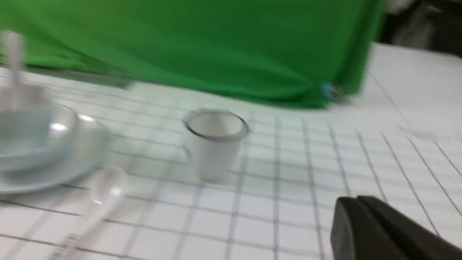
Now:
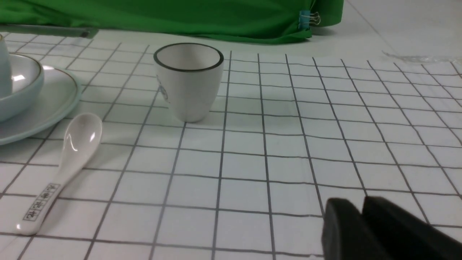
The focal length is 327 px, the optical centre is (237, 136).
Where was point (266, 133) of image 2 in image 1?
[279, 199]
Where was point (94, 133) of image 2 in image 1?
[117, 188]
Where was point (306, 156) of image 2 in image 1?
[314, 226]
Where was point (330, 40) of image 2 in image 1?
[347, 109]
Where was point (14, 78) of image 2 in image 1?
[52, 125]
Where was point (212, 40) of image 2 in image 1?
[234, 100]
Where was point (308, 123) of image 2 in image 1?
[320, 192]
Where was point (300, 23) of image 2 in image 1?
[320, 92]
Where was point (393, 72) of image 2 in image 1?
[406, 146]
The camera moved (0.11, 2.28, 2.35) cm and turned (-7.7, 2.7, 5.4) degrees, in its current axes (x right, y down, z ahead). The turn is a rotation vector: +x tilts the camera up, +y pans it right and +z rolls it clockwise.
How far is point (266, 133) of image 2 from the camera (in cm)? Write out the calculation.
Same point in image 1: (279, 199)
Lens distortion: small
Corrected for the turn = (279, 199) rotated by (7.7, -2.7, -5.4) degrees = (266, 151)
Parallax in y = 151 - 133 = 18 px
Pixels from centre = 151 - 136 = 15 px
Depth = (focal length * move down - pixels from centre * move ahead) / parallax = (327 * 2.28 - 15 * 2.35) / 18 = (745.56 - 35.25) / 18 = 710.31 / 18 = 39.5 cm
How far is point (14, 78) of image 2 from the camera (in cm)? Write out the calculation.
Same point in image 1: (52, 125)
Lens distortion: small
Corrected for the turn = (52, 125) rotated by (7.7, -2.7, -5.4) degrees = (27, 99)
Parallax in y = 99 - 78 = 21 px
Pixels from centre = 99 - 136 = -37 px
Depth = (focal length * move down - pixels from centre * move ahead) / parallax = (327 * 2.28 - (-37) * 2.35) / 21 = (745.56 - (-86.95)) / 21 = 832.51 / 21 = 39.6 cm
